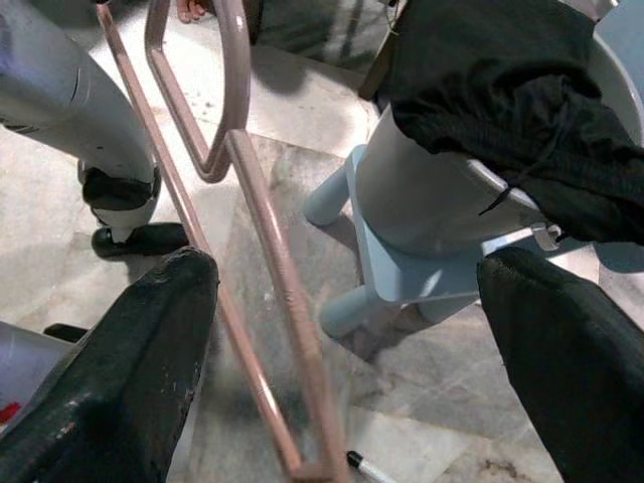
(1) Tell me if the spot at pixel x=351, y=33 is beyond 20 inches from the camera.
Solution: Yep
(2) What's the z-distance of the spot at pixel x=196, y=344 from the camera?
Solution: 8.7 centimeters or so.
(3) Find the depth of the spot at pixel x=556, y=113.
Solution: It's 41.2 centimeters away.
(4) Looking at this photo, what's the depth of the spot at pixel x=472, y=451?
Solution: Its depth is about 89.8 centimeters.
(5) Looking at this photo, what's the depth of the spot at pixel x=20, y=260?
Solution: Looks like 78.7 centimeters.
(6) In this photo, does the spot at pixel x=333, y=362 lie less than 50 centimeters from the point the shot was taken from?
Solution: Nope
